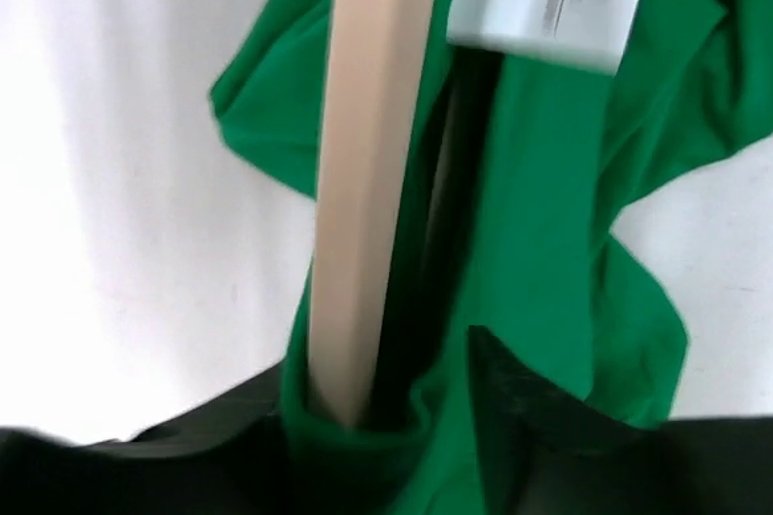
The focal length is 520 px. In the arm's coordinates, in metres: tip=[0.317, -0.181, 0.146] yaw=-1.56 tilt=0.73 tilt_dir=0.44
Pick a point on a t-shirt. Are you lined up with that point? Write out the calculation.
T-shirt: pixel (737, 36)
Spot straight below the gripper: (503, 252)
Error right in the picture ≈ 0.094 m
Error up in the picture ≈ 0.094 m
Picture right, in the arm's axes = (cos(yaw), sin(yaw)) = (cos(-1.56), sin(-1.56)) = (0.011, -1.000)
Picture up, in the arm's axes = (-sin(yaw), cos(yaw)) = (1.000, 0.011)
Move = error right · picture right + error up · picture up = 0.094 · (0.011, -1.000) + 0.094 · (1.000, 0.011) = (0.095, -0.093) m
Goal = tip + move = (0.317, -0.181) + (0.095, -0.093) = (0.412, -0.274) m
Distance to move = √(0.095² + (-0.093)²) = 0.133 m
Lined up (within 0.02 m)? 0.133 ≥ 0.02, so no
